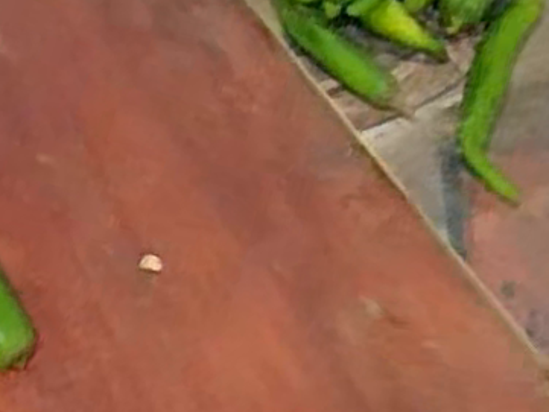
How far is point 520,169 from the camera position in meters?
0.51

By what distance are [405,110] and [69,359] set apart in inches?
8.50

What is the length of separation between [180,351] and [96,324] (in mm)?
35

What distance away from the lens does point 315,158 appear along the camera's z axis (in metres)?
0.49

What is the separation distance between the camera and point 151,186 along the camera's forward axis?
1.517 ft

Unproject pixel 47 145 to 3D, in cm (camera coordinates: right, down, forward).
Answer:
(-10.2, -2.7, 46.6)

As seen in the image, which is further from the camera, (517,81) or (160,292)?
(517,81)

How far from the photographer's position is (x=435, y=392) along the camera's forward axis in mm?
425

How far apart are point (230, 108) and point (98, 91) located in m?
0.06

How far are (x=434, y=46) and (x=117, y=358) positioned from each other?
24.1cm

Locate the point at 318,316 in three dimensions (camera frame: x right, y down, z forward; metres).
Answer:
(0.017, 0.044, 0.436)

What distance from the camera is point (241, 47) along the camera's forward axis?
20.78 inches

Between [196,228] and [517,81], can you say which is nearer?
[196,228]

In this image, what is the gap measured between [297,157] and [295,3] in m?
0.09

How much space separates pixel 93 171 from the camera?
1.510 ft

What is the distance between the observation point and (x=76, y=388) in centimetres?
40.3

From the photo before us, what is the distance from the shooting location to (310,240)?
460mm

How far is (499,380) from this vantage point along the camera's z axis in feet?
1.42

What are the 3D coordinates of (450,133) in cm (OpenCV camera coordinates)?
(8.5, -3.6, 52.5)

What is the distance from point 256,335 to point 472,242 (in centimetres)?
11.9
